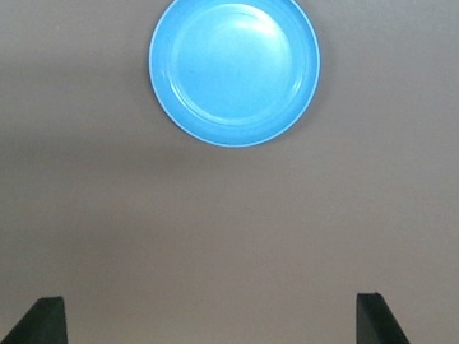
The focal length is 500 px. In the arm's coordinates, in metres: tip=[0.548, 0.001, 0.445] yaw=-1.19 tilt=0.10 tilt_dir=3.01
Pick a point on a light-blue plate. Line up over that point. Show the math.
Light-blue plate: at (233, 45)
Spot straight below the gripper: (249, 99)
Gap right in the picture ≈ -0.017 m
Gap up in the picture ≈ 0.064 m
Picture right, in the arm's axes = (cos(yaw), sin(yaw)) = (cos(-1.19), sin(-1.19)) = (0.372, -0.928)
Picture up, in the arm's axes = (-sin(yaw), cos(yaw)) = (0.928, 0.372)
Move = gap right × picture right + gap up × picture up = -0.017 × (0.372, -0.928) + 0.064 × (0.928, 0.372) = (0.053, 0.040) m
New position = tip + move = (0.548, 0.001) + (0.053, 0.040) = (0.601, 0.041) m
Distance to move = √(0.053² + 0.040²) = 0.066 m
Lined up before the move (within 0.02 m)? 0.066 ≥ 0.02, so no
